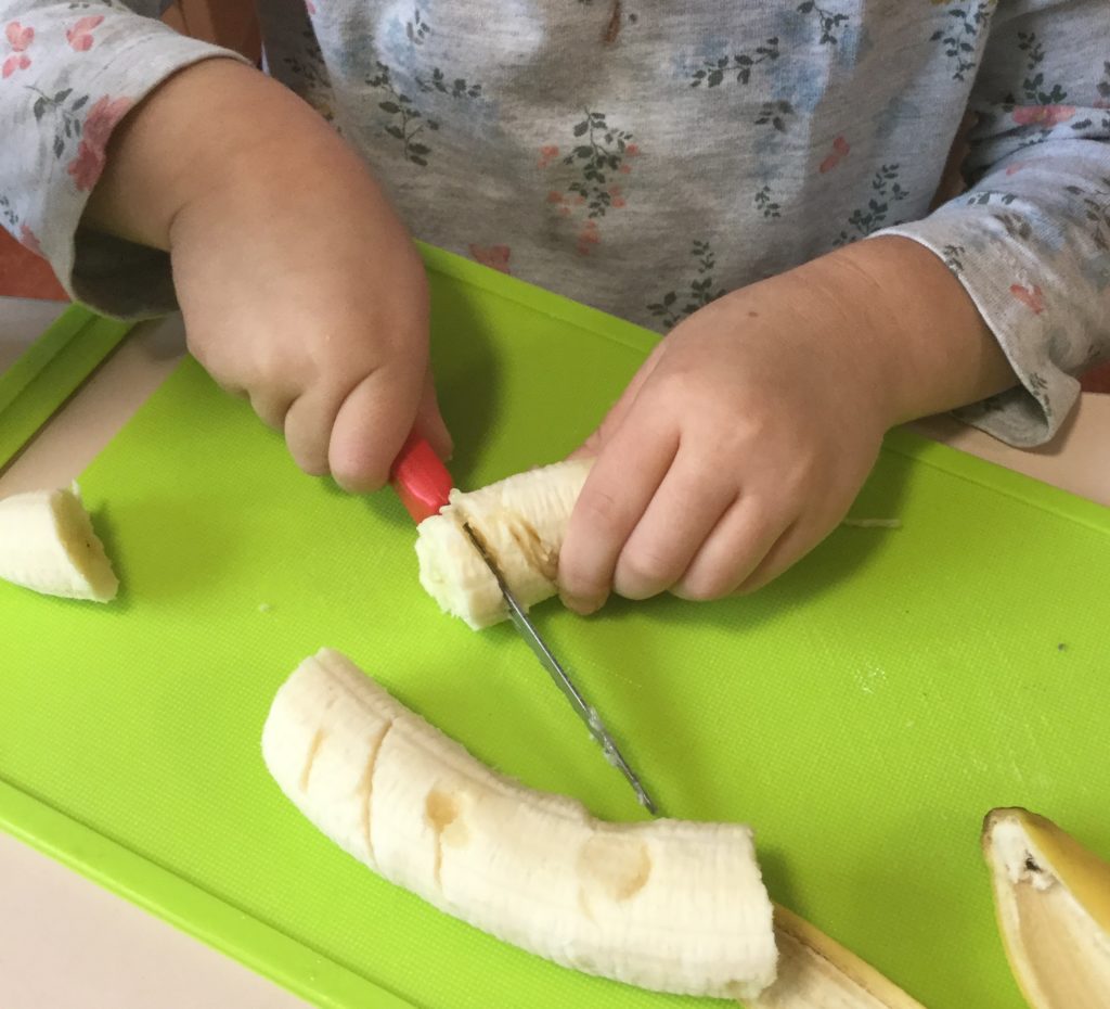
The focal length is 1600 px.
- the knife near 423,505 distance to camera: 33.1 cm
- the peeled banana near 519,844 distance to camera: 29.7 cm
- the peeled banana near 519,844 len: 10.5 cm
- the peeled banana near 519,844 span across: 2.7 cm
